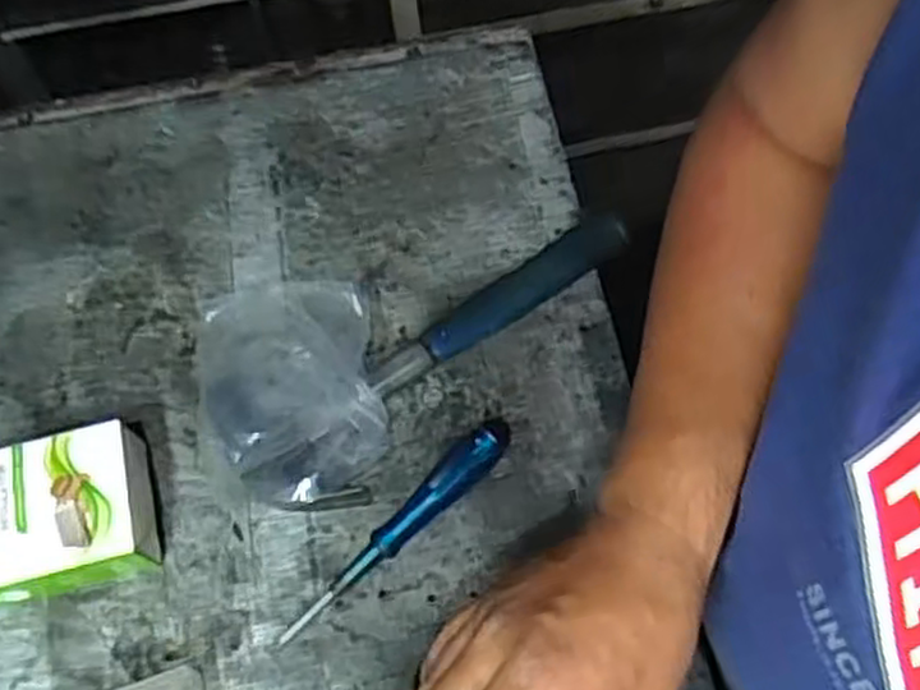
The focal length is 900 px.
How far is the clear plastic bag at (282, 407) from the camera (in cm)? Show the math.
Edge pixels: (292, 282), (292, 508)
Real size across the line of sight ≈ 15.8 cm
Size in pixels = 508 - 282 = 226 px
Distance = focal length * real size / size in pixels = 900 * 15.8 / 226 = 62.9 cm
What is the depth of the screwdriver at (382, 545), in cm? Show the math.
Edge pixels: (282, 645), (506, 421)
Real size across the line of sight ≈ 21.0 cm
Size in pixels = sqrt((506 - 282)^2 + (645 - 421)^2) = 317 px
Distance = focal length * real size / size in pixels = 900 * 21.0 / 317 = 59.6 cm
